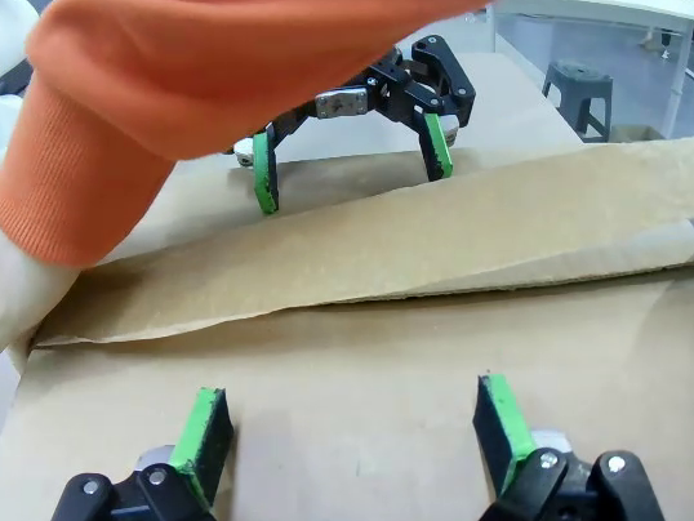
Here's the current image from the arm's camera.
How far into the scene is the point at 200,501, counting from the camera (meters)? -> 0.101m
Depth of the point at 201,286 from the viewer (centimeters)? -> 20.8cm
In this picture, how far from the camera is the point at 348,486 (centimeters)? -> 13.0cm
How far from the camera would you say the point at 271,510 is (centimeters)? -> 12.5cm
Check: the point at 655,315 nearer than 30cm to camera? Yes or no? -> yes
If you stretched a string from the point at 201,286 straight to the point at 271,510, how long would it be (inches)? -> 4.5in
